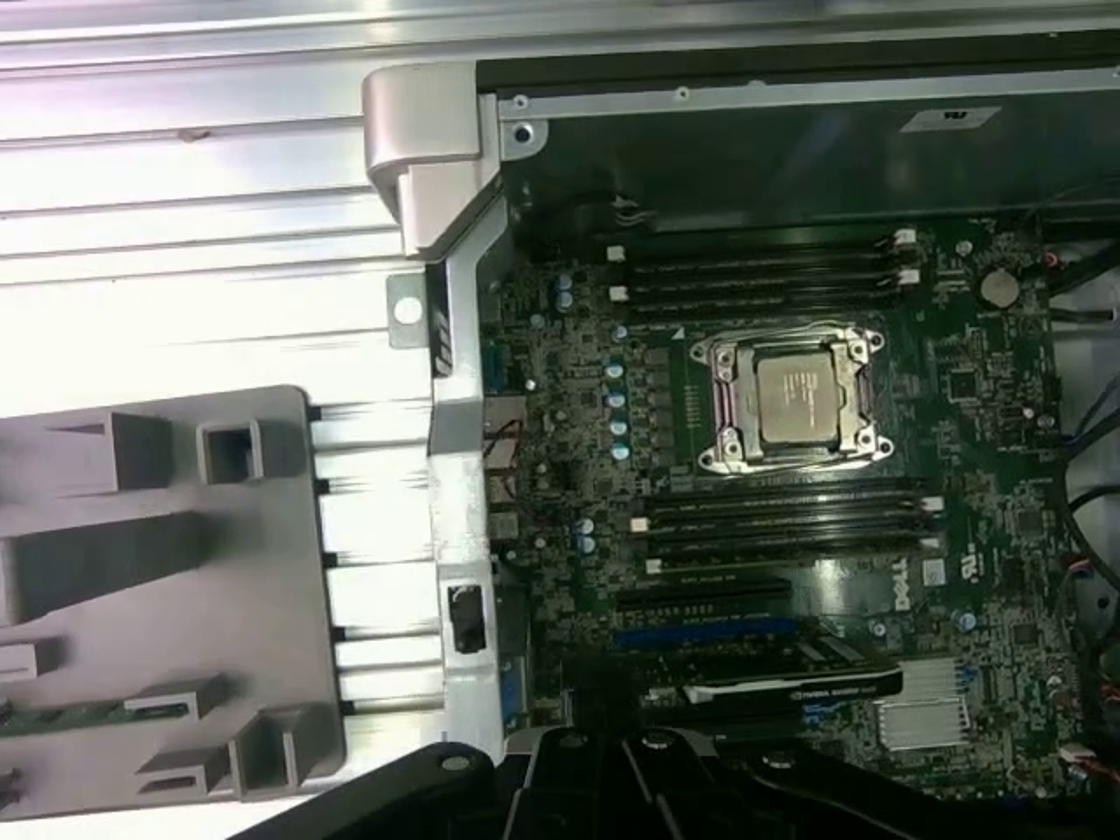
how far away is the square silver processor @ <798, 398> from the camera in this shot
35.2 cm, roughly.

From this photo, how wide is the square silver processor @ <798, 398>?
That'd be about 4.2 cm.

